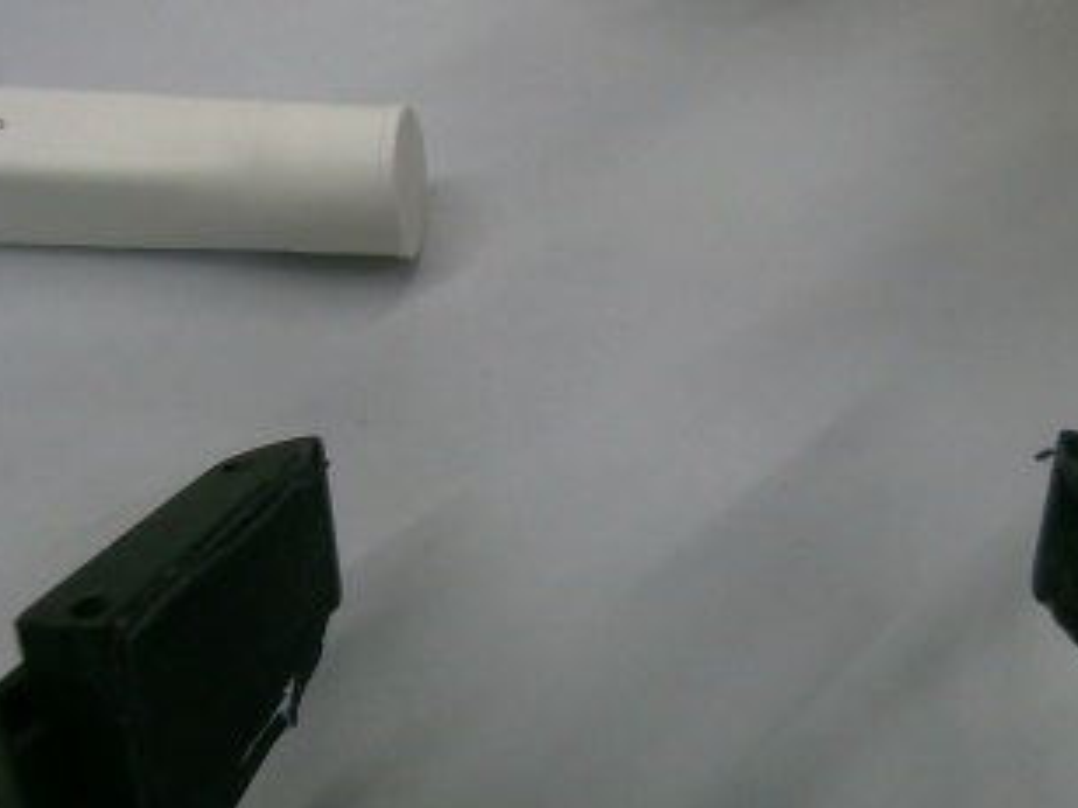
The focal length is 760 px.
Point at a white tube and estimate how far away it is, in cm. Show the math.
Pixel: (1, 166)
Edges: (141, 246), (147, 96)
Size in pixels = sqrt((147 - 141)^2 + (246 - 96)^2) = 150 px
True size: about 2.4 cm
Distance from the camera = focal length * true size / size in pixels = 760 * 2.4 / 150 = 12.2 cm
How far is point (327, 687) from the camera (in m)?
0.11
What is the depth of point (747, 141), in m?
0.16
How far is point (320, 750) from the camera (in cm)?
10.3
